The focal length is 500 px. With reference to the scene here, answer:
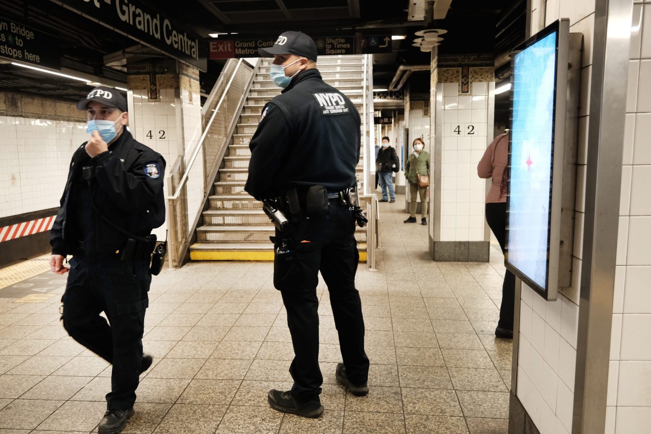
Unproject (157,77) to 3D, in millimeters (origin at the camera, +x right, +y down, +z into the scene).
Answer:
(-2227, -1856, 6590)

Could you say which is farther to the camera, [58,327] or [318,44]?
[318,44]

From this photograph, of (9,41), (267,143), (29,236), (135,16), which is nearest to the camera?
(267,143)

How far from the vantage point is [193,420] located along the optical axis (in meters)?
2.58

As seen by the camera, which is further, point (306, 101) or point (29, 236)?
point (29, 236)

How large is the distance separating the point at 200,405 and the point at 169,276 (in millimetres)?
3174

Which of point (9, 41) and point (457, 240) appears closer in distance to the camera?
point (9, 41)

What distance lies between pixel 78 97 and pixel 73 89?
1258 millimetres

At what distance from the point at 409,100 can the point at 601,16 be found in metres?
11.8

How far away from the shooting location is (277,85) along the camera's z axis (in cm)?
272

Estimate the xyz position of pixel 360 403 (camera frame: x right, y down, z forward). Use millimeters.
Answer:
(194, 1024, 2723)

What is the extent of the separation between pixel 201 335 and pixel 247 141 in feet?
15.9

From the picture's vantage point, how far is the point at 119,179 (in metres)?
2.28

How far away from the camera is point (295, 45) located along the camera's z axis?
2.58 m

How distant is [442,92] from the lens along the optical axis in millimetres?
6316

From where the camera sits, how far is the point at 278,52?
2.59 meters

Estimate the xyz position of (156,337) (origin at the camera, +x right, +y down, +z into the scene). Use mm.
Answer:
(-1290, 917, 3795)

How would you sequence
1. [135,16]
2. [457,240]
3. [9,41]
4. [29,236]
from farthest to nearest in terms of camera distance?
[29,236] > [457,240] > [9,41] > [135,16]

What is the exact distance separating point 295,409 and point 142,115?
5.26 metres

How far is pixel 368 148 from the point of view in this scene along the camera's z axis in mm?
7285

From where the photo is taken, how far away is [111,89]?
252 centimetres

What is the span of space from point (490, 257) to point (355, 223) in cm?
443

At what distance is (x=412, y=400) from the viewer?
9.02 ft
